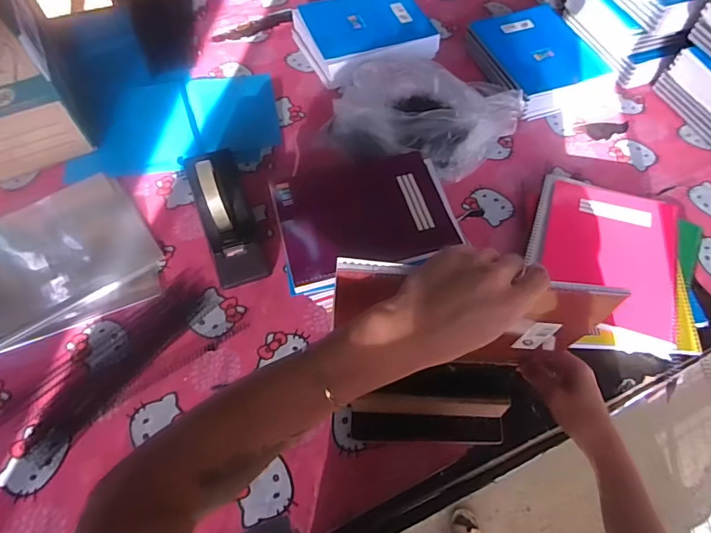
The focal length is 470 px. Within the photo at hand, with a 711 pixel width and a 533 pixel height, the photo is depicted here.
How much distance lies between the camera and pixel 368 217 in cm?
72.3

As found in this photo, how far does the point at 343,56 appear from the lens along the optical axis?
0.966 metres

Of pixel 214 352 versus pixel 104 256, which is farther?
pixel 104 256

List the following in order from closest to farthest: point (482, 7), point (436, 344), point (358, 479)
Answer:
point (436, 344)
point (358, 479)
point (482, 7)

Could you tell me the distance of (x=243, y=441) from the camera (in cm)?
33.8

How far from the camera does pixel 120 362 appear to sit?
2.272 feet

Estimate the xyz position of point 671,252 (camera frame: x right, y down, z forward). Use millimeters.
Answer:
(504, -22, 712)

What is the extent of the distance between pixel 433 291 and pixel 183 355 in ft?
1.552

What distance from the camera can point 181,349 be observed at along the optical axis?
698 millimetres

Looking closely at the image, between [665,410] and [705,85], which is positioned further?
[665,410]

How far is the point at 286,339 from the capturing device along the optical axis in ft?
2.303

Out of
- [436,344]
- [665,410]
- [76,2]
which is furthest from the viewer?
[76,2]

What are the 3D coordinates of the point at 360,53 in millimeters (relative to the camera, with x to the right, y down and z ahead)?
(12, -433, 962)

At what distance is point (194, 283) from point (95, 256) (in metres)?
0.216

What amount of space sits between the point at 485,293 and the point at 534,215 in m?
0.514

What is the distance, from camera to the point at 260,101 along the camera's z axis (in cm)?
98.9

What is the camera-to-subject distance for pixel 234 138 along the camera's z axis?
0.928 m

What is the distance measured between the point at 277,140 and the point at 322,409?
69.0 cm

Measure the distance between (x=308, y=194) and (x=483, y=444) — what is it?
1.467 ft

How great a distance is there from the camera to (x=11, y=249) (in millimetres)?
852

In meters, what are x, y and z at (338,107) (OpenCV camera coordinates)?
(-0.028, -0.284, 0.850)

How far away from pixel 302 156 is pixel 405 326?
0.621 meters

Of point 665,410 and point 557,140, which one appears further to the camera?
point 665,410
